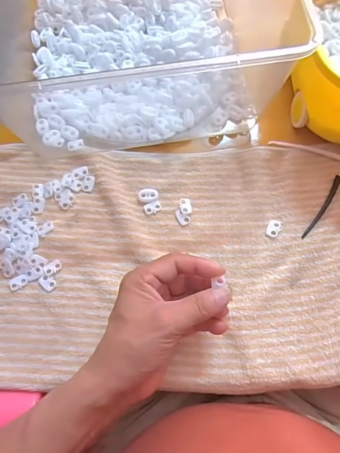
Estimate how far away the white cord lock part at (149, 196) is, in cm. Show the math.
Endpoints: (137, 195), (158, 195)
Actual span ≈ 2.4 cm
Span in the image = 158 - 137 = 21 px
Focal length ≈ 340 px
Distance from the camera = focal length × actual span / span in the image = 340 × 2.4 / 21 = 38.9 cm
